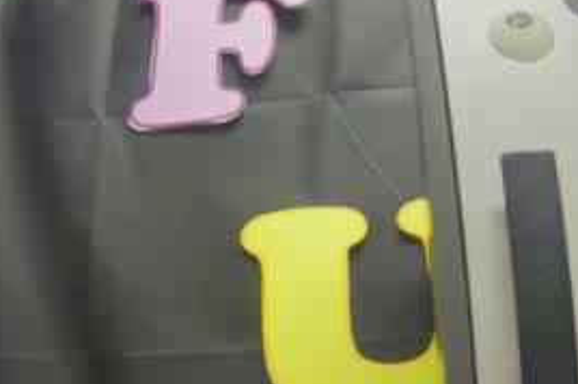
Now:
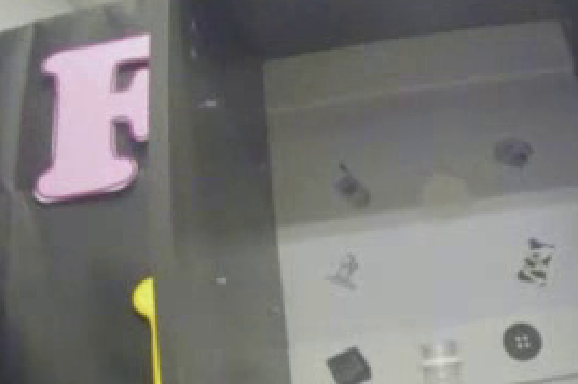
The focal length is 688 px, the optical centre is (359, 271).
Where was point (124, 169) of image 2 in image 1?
[230, 101]
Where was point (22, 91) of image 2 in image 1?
[115, 17]
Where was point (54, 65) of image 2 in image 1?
out of view
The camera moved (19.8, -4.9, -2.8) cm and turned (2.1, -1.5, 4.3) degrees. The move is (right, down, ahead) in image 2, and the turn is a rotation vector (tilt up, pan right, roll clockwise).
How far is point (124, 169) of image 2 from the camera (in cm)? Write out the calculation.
In image 1: (230, 101)
Lens distortion: too large to triangulate
Depth ~ 107.3 cm
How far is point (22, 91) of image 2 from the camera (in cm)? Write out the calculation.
In image 1: (115, 17)
Lens distortion: too large to triangulate
Depth ~ 114.7 cm
